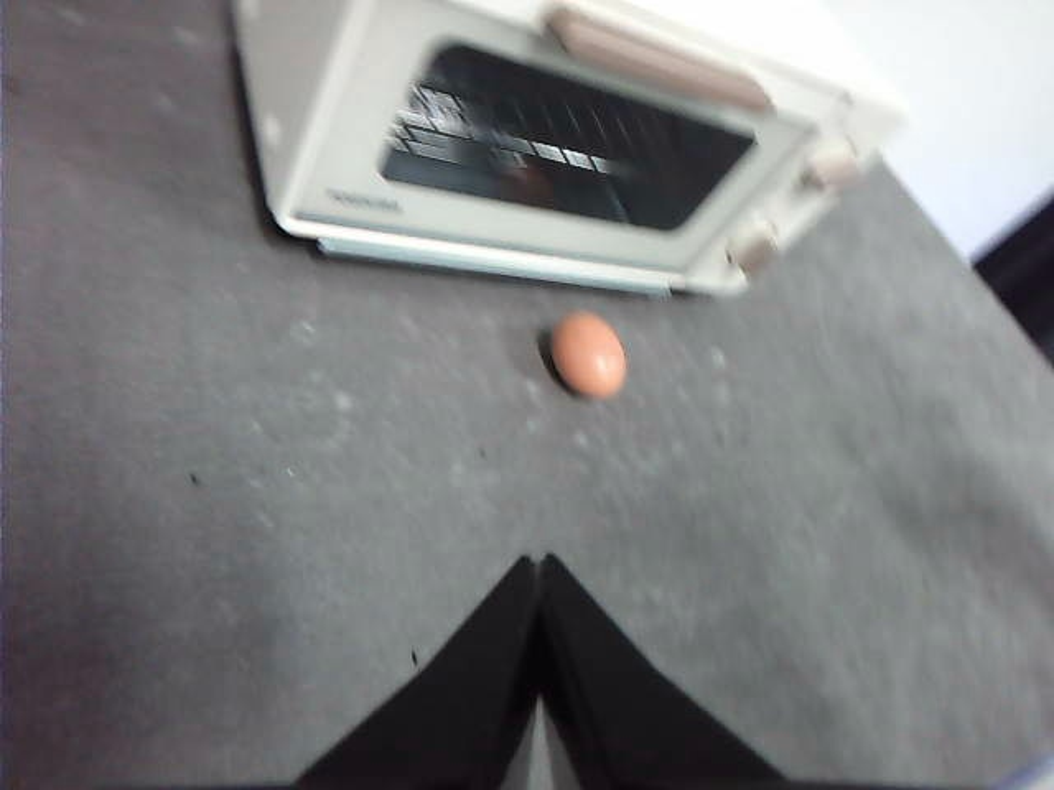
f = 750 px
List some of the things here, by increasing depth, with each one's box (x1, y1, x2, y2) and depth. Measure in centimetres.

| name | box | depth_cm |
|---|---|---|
| white toaster oven | [236, 0, 902, 295] | 44.1 |
| brown egg | [552, 311, 627, 398] | 46.4 |

